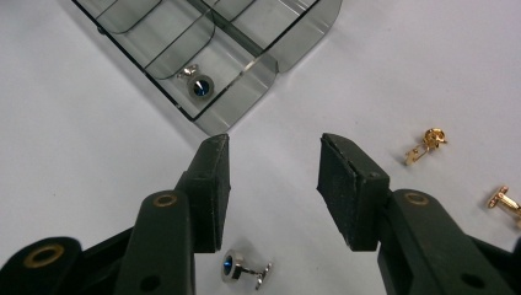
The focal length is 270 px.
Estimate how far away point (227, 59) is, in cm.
19.0
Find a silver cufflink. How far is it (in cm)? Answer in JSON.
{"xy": [199, 82], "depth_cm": 17.7}
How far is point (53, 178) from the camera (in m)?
0.188
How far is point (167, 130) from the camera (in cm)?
18.5
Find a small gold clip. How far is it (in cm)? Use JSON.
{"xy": [435, 135], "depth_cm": 15.3}
